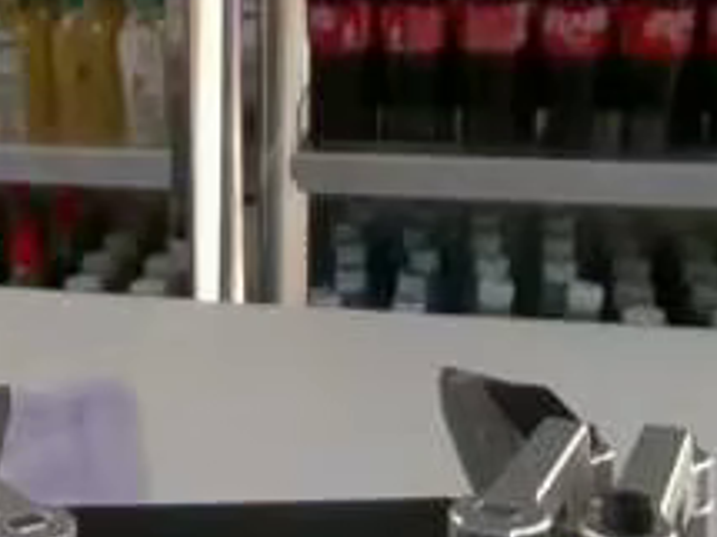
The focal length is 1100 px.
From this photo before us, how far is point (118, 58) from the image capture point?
3.413 ft

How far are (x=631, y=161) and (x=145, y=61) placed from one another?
457 mm

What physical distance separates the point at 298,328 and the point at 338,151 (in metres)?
0.511

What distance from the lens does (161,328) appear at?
0.524m

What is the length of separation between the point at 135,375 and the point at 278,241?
1.870 ft

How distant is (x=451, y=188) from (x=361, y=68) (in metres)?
0.139

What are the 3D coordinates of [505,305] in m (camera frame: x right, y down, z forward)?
(0.134, 0.032, 1.069)

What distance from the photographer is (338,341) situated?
1.697 ft

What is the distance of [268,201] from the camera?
1.023 metres

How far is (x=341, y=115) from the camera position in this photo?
1037mm

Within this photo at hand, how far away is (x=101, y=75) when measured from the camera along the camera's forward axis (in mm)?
1047

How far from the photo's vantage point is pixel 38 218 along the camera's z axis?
3.854 ft

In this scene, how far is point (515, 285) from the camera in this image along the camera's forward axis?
3.738ft

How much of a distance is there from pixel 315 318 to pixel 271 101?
493mm

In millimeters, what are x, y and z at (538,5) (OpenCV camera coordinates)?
(160, -240, 1003)

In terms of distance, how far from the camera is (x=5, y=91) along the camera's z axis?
3.447ft

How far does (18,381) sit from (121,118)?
0.630 m

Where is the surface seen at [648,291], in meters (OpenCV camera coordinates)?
(0.275, 0.019, 1.115)
